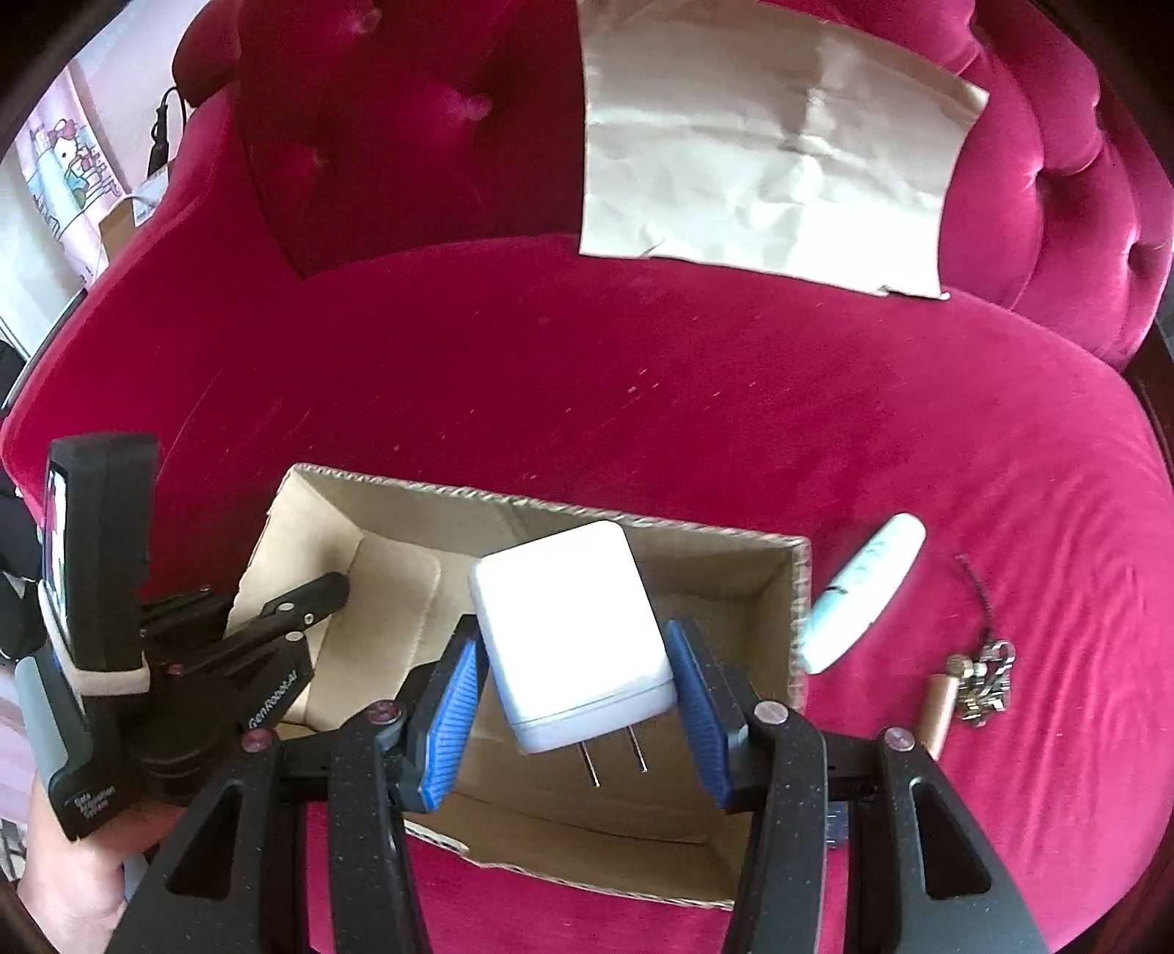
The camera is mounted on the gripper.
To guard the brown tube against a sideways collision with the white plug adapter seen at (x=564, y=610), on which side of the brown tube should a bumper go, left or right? Left.
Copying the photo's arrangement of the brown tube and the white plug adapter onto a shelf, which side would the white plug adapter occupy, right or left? Left.
